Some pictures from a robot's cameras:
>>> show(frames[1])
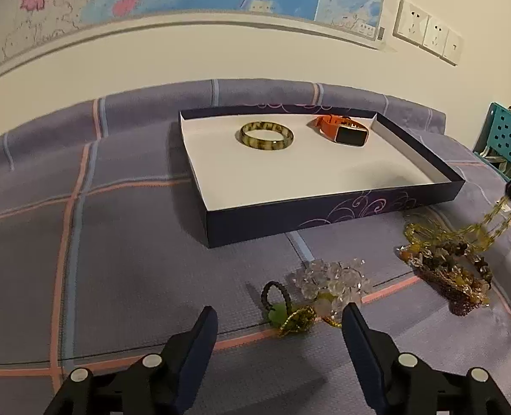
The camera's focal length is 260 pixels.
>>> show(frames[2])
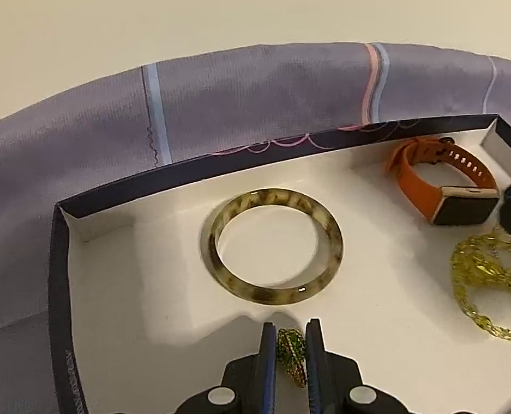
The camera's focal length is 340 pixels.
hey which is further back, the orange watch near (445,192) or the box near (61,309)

the orange watch

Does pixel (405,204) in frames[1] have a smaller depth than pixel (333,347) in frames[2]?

no

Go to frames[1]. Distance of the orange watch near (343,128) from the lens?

11.9 inches

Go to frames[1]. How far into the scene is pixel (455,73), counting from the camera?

18.4 inches

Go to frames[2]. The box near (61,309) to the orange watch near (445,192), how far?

7.3 inches

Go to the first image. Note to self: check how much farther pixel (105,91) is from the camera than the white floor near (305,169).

2.0 inches

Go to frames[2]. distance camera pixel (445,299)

5.4 inches

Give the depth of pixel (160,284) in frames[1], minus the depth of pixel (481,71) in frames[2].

-5.0 inches

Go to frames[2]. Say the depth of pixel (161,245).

6.1 inches

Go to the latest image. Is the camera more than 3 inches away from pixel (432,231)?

yes

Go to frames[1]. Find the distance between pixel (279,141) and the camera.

10.8 inches

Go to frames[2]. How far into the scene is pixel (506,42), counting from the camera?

10.9 inches

